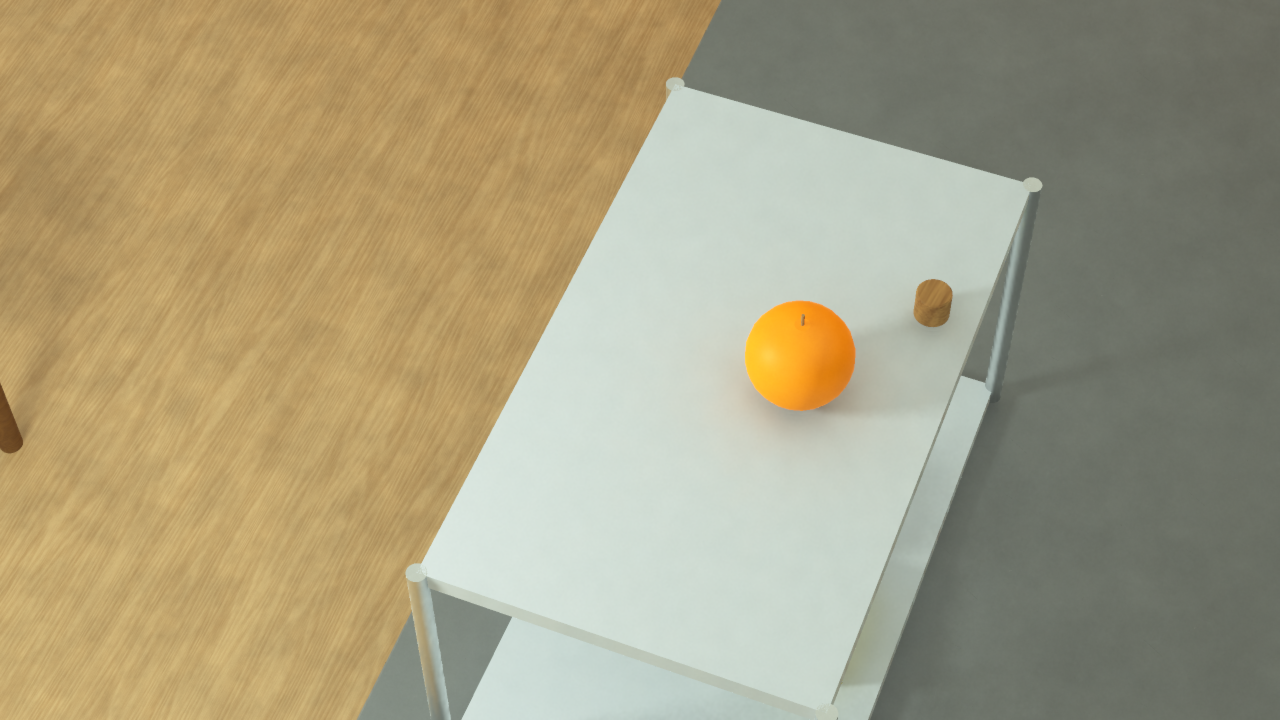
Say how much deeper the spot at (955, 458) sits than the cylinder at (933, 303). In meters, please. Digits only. 0.26
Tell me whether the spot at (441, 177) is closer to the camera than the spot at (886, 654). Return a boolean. False
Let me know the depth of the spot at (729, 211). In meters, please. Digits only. 1.74
